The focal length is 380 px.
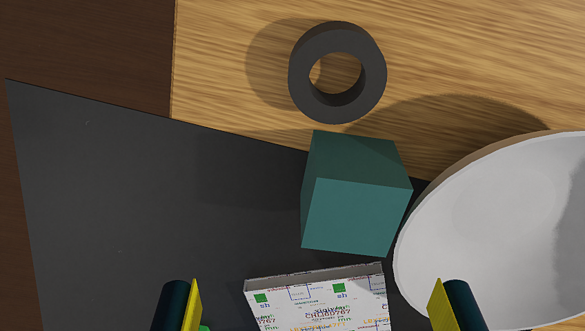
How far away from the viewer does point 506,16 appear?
0.689ft

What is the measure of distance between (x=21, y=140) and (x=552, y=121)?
352mm

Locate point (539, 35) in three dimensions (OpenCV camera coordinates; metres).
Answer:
(0.140, -0.074, 0.215)

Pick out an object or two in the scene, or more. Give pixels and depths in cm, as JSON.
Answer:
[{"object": "block", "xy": [352, 194], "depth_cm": 21.0}, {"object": "bowl", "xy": [503, 232], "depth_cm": 29.2}]

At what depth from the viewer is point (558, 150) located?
0.244m

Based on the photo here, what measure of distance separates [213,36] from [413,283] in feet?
0.720

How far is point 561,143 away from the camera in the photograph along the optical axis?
0.235 metres

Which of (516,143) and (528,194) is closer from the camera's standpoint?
(516,143)

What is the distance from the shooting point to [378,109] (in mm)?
242

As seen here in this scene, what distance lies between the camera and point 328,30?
0.197 m

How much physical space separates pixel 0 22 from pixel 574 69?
1.018m

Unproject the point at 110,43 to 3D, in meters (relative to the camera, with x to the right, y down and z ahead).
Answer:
(-0.401, -0.269, 0.834)

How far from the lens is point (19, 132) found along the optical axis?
254 mm

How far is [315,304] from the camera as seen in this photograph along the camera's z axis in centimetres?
33.0

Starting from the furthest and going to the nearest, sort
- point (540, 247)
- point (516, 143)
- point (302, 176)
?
point (540, 247) > point (302, 176) > point (516, 143)

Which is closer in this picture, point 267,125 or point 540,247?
point 267,125

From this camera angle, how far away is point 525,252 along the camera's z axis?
30.0 centimetres

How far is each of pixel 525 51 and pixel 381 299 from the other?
8.56 inches
